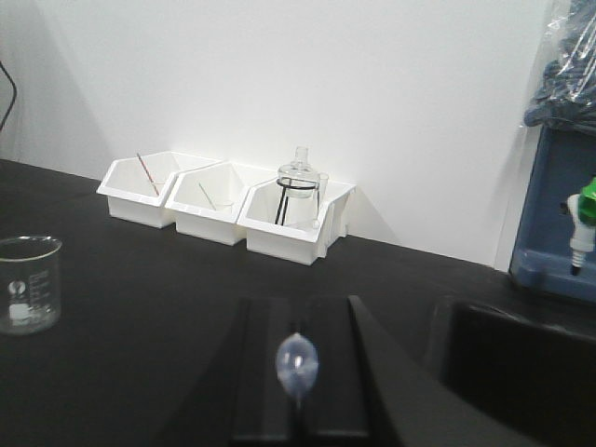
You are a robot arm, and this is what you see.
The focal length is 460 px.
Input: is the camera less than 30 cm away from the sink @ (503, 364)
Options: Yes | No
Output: No
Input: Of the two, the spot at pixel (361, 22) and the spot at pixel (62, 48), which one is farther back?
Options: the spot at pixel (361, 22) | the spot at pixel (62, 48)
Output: the spot at pixel (62, 48)
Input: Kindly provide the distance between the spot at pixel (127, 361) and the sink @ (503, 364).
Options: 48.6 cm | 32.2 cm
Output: 48.6 cm
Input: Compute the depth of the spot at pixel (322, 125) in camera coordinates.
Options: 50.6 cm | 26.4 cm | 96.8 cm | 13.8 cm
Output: 96.8 cm
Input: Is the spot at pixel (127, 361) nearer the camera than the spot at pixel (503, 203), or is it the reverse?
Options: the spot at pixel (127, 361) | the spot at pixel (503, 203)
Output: the spot at pixel (127, 361)
